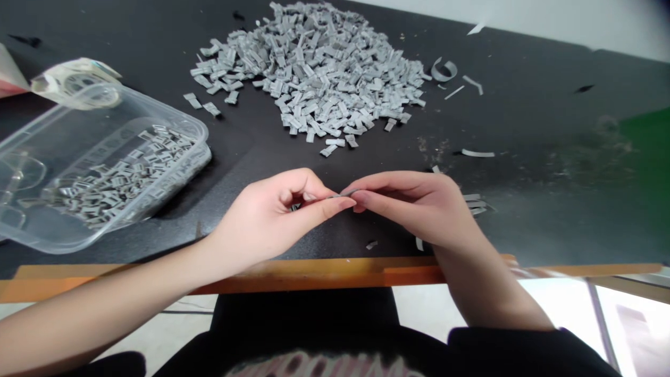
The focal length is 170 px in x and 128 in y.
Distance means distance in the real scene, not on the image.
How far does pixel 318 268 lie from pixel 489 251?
17.0cm

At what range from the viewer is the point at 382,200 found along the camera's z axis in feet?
0.42

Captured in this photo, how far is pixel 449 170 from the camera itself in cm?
26.8

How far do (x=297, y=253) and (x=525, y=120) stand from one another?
1.557 feet

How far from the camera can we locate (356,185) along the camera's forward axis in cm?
13.8

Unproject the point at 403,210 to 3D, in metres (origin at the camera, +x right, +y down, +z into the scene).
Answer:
(0.048, 0.020, 0.124)

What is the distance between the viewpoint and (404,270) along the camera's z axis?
224 millimetres

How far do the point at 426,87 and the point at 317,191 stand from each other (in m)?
0.32

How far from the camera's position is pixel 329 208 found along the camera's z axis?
0.397ft

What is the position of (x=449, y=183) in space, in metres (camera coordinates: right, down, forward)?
(0.087, -0.006, 0.135)

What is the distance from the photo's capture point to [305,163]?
22.0 cm

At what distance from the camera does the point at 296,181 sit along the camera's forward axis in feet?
0.38

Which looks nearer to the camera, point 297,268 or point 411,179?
point 411,179

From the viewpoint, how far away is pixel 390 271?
0.722ft

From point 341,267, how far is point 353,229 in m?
0.06

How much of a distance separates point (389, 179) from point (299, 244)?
0.15 metres

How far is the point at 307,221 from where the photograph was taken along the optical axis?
0.11 meters

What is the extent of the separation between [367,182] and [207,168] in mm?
198

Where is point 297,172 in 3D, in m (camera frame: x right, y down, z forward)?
(-0.028, -0.015, 0.119)
